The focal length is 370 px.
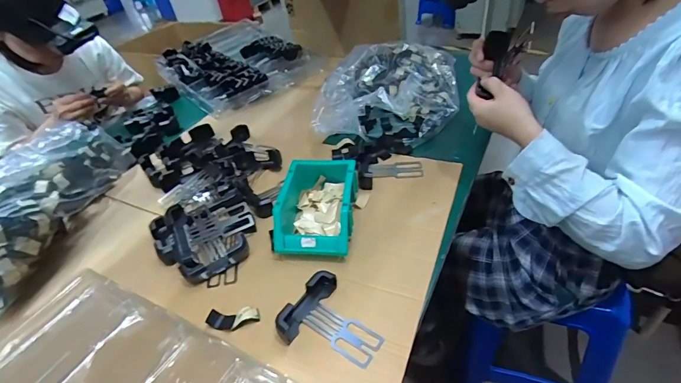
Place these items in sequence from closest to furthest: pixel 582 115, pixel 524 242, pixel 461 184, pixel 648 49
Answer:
pixel 648 49, pixel 582 115, pixel 461 184, pixel 524 242

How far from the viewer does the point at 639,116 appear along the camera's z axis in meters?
0.447

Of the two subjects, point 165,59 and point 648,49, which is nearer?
point 648,49

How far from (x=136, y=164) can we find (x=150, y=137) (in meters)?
0.082

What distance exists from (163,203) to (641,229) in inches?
28.16

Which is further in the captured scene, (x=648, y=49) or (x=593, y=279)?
(x=593, y=279)

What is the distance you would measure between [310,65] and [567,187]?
789mm

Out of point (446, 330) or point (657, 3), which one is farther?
point (446, 330)

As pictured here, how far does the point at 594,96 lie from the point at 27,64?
1210 millimetres

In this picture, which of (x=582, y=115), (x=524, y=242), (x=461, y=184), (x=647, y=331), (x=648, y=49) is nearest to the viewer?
(x=648, y=49)

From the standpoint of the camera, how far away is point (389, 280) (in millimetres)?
500

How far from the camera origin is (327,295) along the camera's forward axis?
0.485 m

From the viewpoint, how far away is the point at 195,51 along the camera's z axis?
3.782 ft

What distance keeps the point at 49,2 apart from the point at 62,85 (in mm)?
243

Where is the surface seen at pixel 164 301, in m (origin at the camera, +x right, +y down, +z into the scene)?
(-0.243, 0.152, 0.511)

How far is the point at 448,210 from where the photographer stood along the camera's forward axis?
57.9 centimetres

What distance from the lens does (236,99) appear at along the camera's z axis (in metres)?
0.949

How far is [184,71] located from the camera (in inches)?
42.39

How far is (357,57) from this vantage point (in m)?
0.815

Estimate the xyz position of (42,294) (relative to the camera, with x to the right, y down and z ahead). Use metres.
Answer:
(-0.442, 0.152, 0.549)

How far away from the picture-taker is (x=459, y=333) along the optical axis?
1.047m

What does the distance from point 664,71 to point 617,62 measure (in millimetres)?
84

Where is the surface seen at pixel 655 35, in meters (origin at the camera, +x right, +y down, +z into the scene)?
(0.367, -0.182, 0.431)
